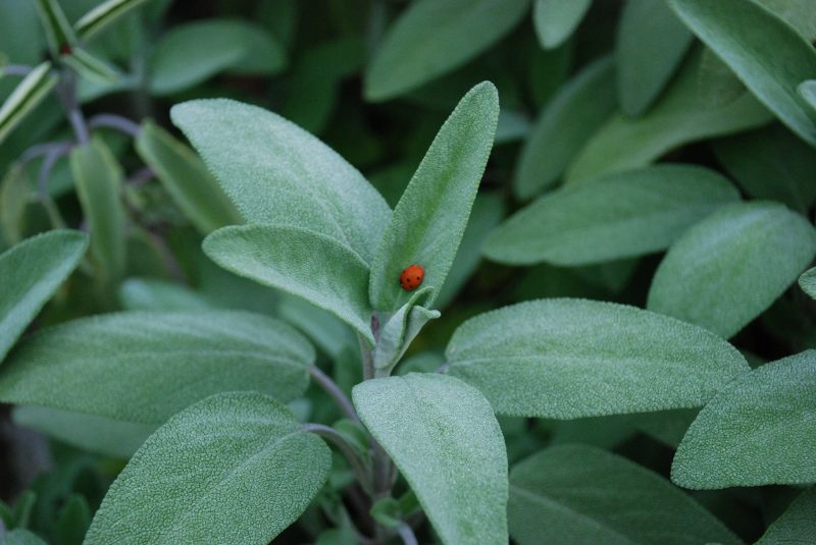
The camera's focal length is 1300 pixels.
> How far is the green leaf at pixel (589, 360) from me, looking through this camera, in inches?
11.0
> Identify whichever of the spot at pixel (603, 375) and the spot at pixel (603, 248) lies farther from the camera.
spot at pixel (603, 248)
> How far off is the spot at pixel (630, 386) from whoever took this picture, in inches?
10.8
> Report the depth value at the spot at pixel (754, 411). Measure in inches.
10.7
